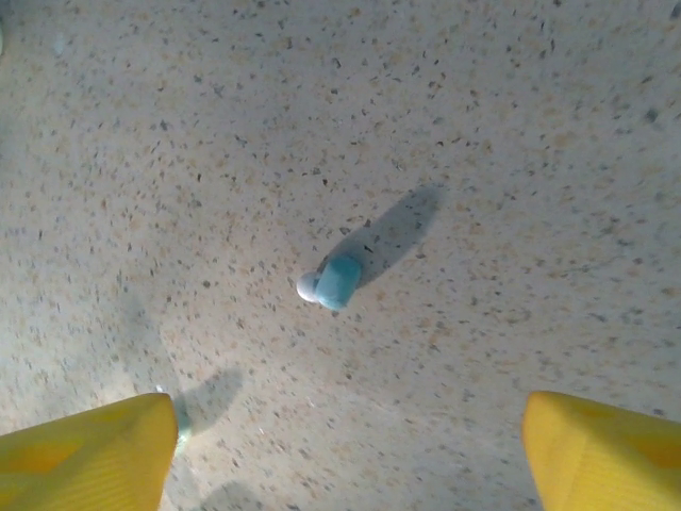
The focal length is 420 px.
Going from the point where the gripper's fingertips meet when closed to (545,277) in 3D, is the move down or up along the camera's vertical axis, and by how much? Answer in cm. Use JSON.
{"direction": "up", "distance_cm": 2.8}

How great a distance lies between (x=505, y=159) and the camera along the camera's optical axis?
14.8cm

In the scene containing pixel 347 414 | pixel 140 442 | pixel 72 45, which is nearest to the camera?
pixel 140 442

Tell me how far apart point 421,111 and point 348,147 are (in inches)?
1.21

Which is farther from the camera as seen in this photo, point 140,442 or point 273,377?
point 273,377

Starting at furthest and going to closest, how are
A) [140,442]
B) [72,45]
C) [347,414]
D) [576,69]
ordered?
[72,45], [347,414], [576,69], [140,442]

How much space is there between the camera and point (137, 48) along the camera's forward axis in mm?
188

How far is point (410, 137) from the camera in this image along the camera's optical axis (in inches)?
6.17

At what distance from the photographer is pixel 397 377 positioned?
169 millimetres

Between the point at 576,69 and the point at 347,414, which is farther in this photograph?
the point at 347,414

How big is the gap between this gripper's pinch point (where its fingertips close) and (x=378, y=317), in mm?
78

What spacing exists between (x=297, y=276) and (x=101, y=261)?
0.107 meters

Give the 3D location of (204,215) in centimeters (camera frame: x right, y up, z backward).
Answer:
(-6.2, 2.0, -18.7)

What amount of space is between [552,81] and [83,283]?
23.0cm

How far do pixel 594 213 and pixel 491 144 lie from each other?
1.67 inches

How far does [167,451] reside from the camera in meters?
0.090

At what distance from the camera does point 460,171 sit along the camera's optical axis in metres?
0.153

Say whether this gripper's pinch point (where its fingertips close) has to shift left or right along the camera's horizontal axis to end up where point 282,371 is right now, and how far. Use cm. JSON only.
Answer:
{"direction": "left", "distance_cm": 2.8}

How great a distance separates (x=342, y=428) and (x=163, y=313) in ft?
0.330

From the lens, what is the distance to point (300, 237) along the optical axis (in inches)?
6.88

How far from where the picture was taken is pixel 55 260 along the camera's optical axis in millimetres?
218

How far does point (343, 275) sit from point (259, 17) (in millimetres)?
111

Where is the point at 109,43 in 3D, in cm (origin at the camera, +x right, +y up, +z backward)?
(-10.9, 10.1, -19.2)

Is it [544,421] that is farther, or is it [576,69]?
[576,69]

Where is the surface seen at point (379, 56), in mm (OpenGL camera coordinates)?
(14, 77, -157)

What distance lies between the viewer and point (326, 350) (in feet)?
0.581

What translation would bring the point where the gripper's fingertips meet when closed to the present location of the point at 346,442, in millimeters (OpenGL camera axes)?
(0, -44, -86)
